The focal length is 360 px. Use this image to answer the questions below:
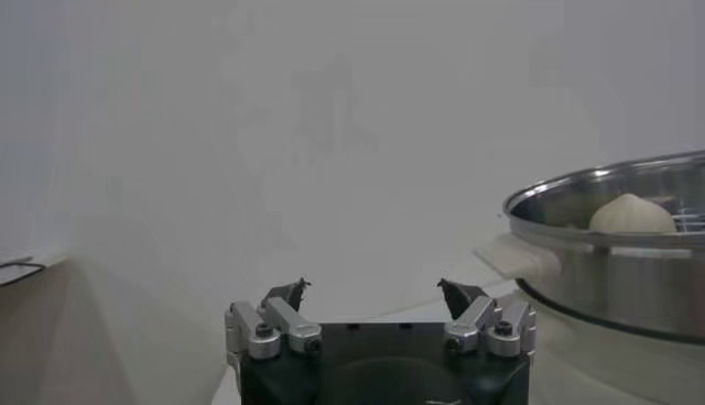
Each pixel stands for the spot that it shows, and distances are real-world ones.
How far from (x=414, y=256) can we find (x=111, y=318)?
0.57 m

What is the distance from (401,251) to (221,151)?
0.36 m

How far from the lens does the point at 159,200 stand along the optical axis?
0.61 m

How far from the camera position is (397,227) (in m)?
0.66

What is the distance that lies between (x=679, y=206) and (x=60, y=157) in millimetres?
866

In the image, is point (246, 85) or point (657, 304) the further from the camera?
point (246, 85)

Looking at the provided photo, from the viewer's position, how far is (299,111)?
605 mm

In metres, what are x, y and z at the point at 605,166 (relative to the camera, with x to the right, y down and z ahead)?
(0.300, -0.045, 0.429)

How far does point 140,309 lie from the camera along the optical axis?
0.66 m

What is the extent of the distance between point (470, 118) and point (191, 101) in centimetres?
47.2

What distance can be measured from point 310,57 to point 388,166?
0.731 ft

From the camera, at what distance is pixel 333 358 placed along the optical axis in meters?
0.14

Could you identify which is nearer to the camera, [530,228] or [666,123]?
[530,228]

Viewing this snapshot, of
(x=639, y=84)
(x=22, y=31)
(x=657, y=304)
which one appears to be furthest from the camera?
(x=639, y=84)

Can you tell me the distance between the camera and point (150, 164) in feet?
1.97

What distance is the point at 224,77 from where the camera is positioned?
0.58m

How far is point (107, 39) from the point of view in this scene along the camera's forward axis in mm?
555

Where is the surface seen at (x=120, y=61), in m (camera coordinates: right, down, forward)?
(-0.367, -0.224, 0.563)

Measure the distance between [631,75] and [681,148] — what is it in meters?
0.18

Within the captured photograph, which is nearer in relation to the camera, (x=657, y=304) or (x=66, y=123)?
(x=657, y=304)

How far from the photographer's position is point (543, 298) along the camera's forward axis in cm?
30.3

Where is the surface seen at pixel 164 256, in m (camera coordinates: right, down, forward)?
(-0.335, 0.093, 0.636)

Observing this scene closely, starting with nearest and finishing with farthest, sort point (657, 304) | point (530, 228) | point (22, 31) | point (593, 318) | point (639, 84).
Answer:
point (657, 304) → point (593, 318) → point (530, 228) → point (22, 31) → point (639, 84)
